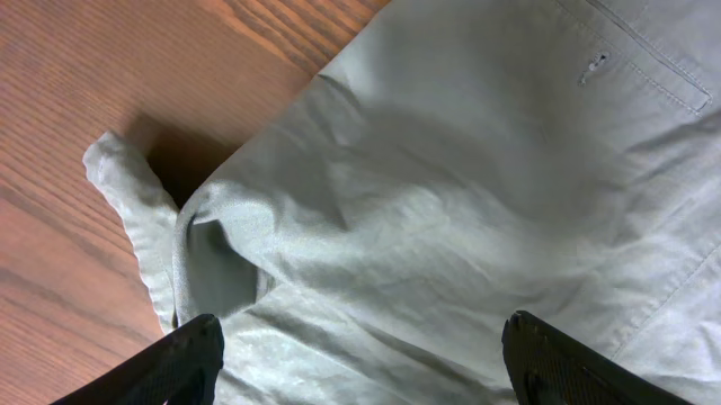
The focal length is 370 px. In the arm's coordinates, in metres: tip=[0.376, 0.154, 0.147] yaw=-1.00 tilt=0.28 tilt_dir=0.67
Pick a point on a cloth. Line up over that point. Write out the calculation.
Cloth: pixel (477, 181)
Going straight down, the gripper lands at: (368, 215)
Gap right in the picture ≈ 0.071 m
Gap up in the picture ≈ 0.022 m
Picture right, in the arm's axes = (cos(yaw), sin(yaw)) = (cos(-1.00), sin(-1.00)) = (0.540, -0.841)
Picture up, in the arm's axes = (-sin(yaw), cos(yaw)) = (0.841, 0.540)
Move = gap right × picture right + gap up × picture up = 0.071 × (0.540, -0.841) + 0.022 × (0.841, 0.540) = (0.057, -0.048) m
New position = tip + move = (0.376, 0.154) + (0.057, -0.048) = (0.433, 0.106) m
Distance to move = √(0.057² + (-0.048)²) = 0.075 m
Lined up to begin with (within 0.02 m)? 0.075 ≥ 0.02, so no
